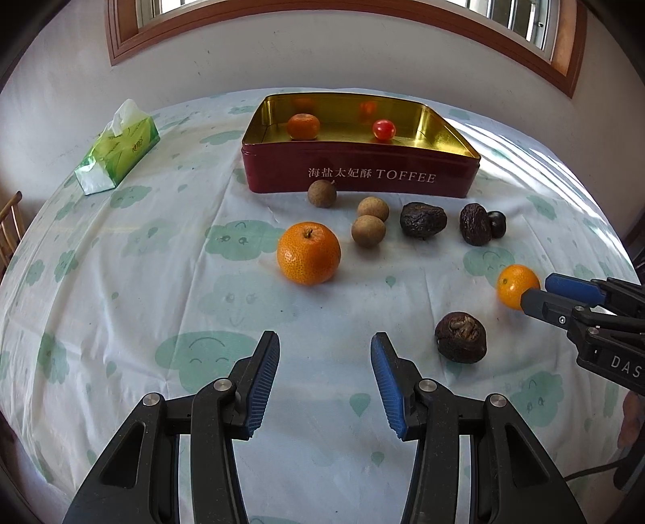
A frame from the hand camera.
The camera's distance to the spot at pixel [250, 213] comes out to 20.5 cm.
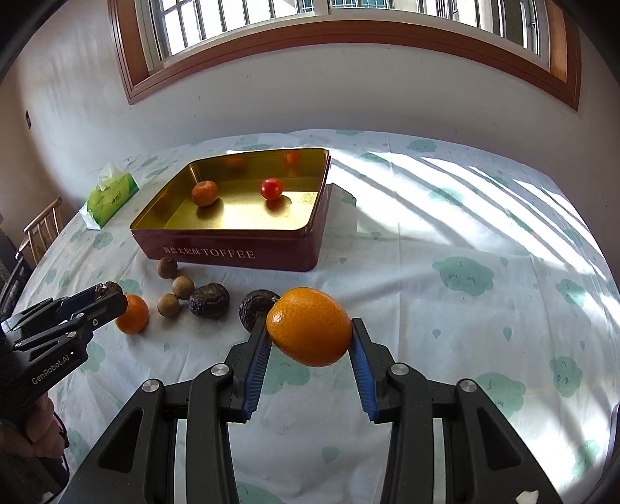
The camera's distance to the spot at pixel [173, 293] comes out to 20.9 cm.
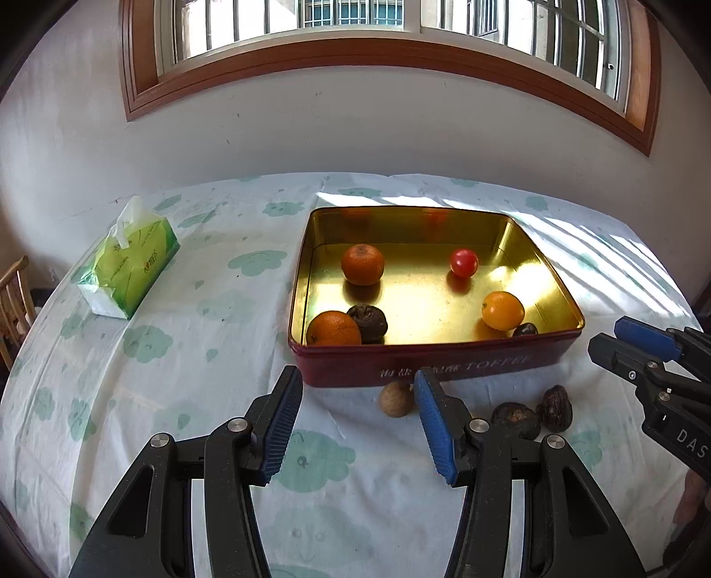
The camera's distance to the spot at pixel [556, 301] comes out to 21.0 cm.
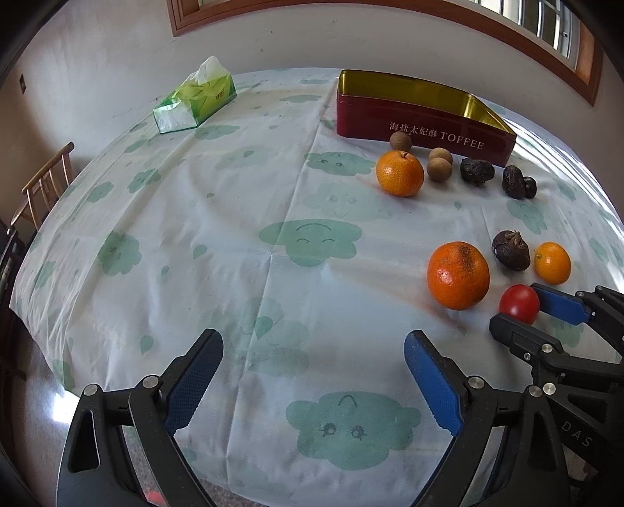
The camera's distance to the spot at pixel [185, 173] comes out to 22.5 cm.
